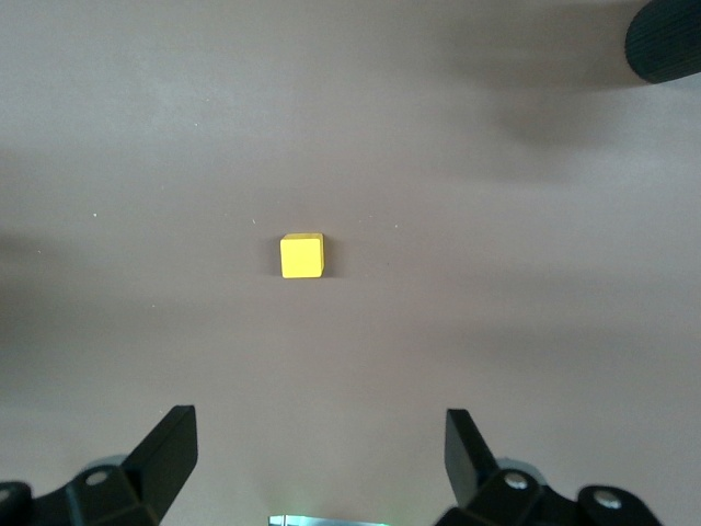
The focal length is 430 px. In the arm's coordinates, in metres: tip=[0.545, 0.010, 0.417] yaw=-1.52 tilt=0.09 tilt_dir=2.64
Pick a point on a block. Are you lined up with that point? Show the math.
Block: at (300, 249)
Where the gripper would land: (357, 248)
Error right in the image ~ -0.069 m
Error up in the image ~ 0.007 m
Image right, in the arm's axes = (cos(yaw), sin(yaw)) = (cos(-1.52), sin(-1.52)) = (0.051, -0.999)
Image up, in the arm's axes = (-sin(yaw), cos(yaw)) = (0.999, 0.051)
Move = error right * image right + error up * image up = -0.069 * (0.051, -0.999) + 0.007 * (0.999, 0.051) = (0.003, 0.069) m
Goal = tip + move = (0.545, 0.010) + (0.003, 0.069) = (0.548, 0.079) m
Distance to move = sqrt(0.003**2 + 0.069**2) = 0.069 m
Lined up (within 0.02 m)? 0.069 >= 0.02, so no
